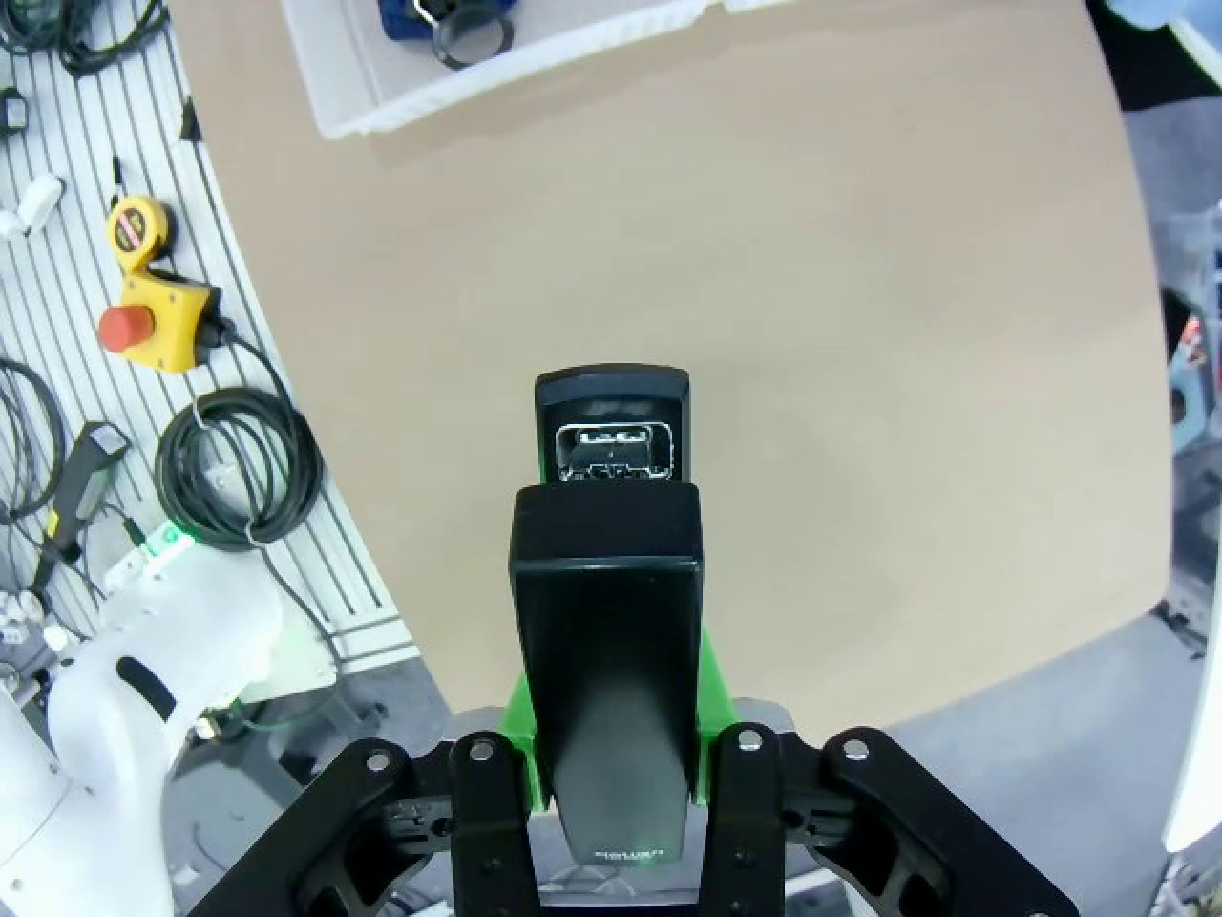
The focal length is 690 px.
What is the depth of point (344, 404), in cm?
42.0
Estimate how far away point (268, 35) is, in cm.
34.1
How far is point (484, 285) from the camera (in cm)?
39.5
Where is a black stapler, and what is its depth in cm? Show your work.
Location: (608, 631)
Edges: (518, 615), (699, 615)
Size in pixels = 699 − 518 = 181 px
Actual size ≈ 2.5 cm
Distance = focal length × actual size ÷ size in pixels = 690 × 2.5 ÷ 181 = 9.5 cm
